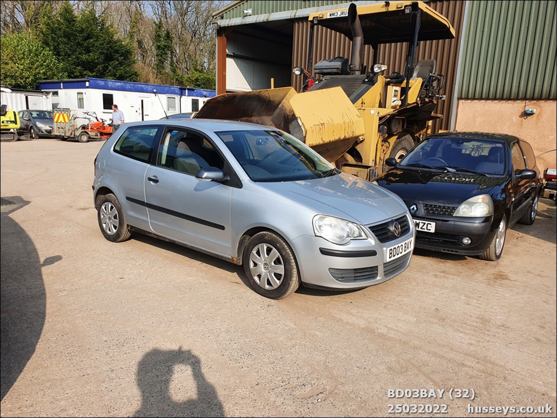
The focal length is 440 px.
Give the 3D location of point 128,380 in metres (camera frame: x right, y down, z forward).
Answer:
(-0.97, 1.11, 2.84)

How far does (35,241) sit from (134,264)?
177cm

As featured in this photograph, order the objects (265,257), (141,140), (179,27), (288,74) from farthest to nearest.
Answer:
(179,27) > (288,74) > (141,140) > (265,257)

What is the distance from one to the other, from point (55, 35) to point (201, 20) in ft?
43.4

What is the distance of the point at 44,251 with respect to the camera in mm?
5375

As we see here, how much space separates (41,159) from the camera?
14.2m

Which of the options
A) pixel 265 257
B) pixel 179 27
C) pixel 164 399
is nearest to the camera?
pixel 164 399

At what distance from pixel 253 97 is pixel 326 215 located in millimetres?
4002

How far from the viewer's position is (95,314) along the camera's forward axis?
12.3 ft

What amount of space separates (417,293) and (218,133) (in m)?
2.65

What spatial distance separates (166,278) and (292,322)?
1.56m

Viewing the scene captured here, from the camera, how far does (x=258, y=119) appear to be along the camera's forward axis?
7074mm

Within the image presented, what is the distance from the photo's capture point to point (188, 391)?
109 inches

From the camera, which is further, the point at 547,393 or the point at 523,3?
the point at 523,3

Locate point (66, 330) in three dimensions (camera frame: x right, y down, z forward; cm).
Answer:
(-168, 96, 346)

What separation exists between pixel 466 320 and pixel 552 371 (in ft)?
2.85

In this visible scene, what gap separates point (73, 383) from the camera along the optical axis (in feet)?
9.17

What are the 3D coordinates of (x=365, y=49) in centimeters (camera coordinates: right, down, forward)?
(240, -438, 1198)

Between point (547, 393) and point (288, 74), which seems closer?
point (547, 393)

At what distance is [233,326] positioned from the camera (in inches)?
141

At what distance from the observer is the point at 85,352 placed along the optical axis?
3.16 meters

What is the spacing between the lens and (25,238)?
19.2 ft

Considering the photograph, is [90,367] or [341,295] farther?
[341,295]
